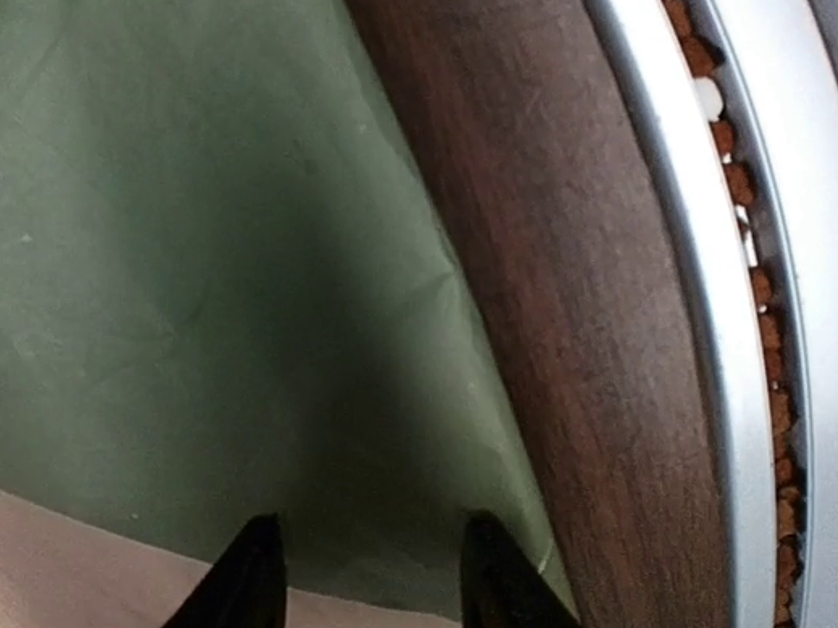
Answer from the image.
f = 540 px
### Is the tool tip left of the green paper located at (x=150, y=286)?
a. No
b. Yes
a

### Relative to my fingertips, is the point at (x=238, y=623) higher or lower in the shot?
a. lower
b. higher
a

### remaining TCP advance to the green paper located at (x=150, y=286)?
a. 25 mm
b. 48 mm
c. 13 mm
a

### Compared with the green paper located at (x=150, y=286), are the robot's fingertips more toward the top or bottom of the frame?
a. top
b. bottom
b

